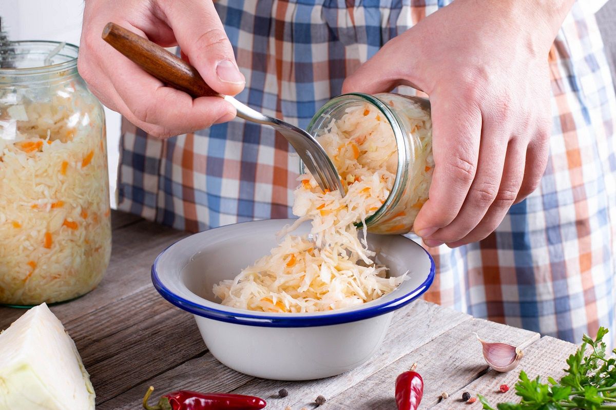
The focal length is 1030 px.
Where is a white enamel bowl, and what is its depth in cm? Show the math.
Position in the image: (282, 330)
Edges: (156, 288), (390, 317)
Span in pixels = √((390 - 156)² + (317 - 288)²) = 236 px
Real span ≈ 14.5 cm
Distance = focal length · real span / span in pixels = 1030 · 14.5 / 236 = 63.3 cm
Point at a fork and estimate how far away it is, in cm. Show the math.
Position in the image: (198, 87)
Edges: (104, 28), (342, 189)
Span in pixels = √((342 - 104)² + (189 - 28)²) = 287 px
Real span ≈ 17.1 cm
Distance = focal length · real span / span in pixels = 1030 · 17.1 / 287 = 61.4 cm
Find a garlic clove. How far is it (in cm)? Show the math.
Position in the image: (501, 355)
Edges: (475, 335), (518, 363)
Span in pixels = √((518 - 475)² + (363 - 335)²) = 51 px
Real span ≈ 3.2 cm
Distance = focal length · real span / span in pixels = 1030 · 3.2 / 51 = 64.6 cm
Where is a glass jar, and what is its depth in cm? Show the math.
Position in the image: (408, 153)
Edges: (373, 95), (412, 230)
Span in pixels = √((412 - 373)² + (230 - 95)²) = 141 px
Real span ≈ 9.0 cm
Distance = focal length · real span / span in pixels = 1030 · 9.0 / 141 = 65.7 cm
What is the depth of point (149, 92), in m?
0.615
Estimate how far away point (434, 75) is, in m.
0.659
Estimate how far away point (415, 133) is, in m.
0.656
